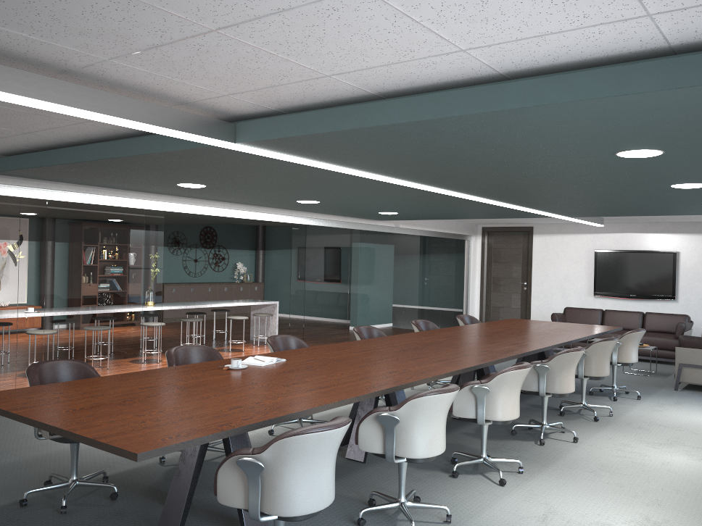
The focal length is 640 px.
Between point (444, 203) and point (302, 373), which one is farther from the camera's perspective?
point (444, 203)

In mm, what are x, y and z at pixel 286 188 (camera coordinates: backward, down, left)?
(-5683, -663, 573)

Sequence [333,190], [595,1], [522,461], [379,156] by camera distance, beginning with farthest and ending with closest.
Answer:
1. [333,190]
2. [522,461]
3. [379,156]
4. [595,1]

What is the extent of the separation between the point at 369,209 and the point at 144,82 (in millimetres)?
4902

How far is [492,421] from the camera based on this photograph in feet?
13.7

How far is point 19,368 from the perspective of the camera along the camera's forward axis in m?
5.61

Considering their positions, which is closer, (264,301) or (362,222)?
(362,222)

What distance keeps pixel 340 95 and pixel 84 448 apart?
10.7 feet

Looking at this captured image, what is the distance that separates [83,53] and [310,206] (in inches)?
197

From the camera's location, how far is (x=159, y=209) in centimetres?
671

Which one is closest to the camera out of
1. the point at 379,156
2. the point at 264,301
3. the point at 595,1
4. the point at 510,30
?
the point at 595,1

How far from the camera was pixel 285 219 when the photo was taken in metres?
8.27

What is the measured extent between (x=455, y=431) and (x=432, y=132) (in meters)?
3.10

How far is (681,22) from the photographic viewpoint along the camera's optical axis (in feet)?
6.71

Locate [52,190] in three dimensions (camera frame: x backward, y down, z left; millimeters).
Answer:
(-5787, -648, 2680)

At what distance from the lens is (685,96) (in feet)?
7.64

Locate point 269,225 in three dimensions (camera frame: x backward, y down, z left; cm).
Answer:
(-1591, -92, 202)

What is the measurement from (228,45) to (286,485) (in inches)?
66.5

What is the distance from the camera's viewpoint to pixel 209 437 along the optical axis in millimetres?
2517

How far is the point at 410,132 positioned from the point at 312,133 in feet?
1.62

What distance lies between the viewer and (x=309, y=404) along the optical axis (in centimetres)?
309

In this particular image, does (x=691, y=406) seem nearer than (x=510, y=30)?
No

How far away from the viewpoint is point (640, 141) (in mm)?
3172
